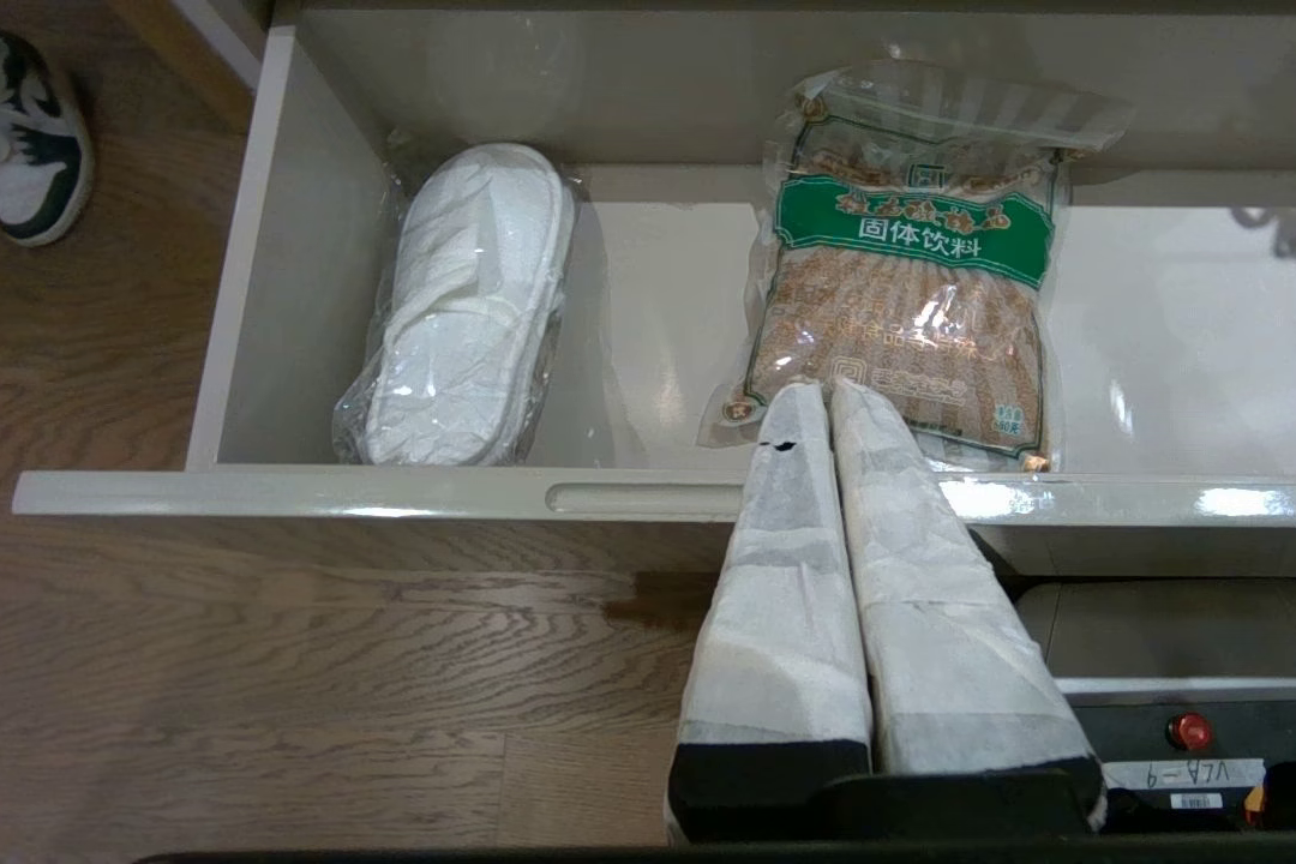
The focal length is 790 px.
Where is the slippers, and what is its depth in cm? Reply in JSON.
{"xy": [473, 305], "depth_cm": 48.0}
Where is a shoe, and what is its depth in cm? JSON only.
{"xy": [30, 145], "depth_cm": 100.6}
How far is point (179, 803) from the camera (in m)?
0.842
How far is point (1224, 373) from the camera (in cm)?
55.4
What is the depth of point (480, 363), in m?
0.458
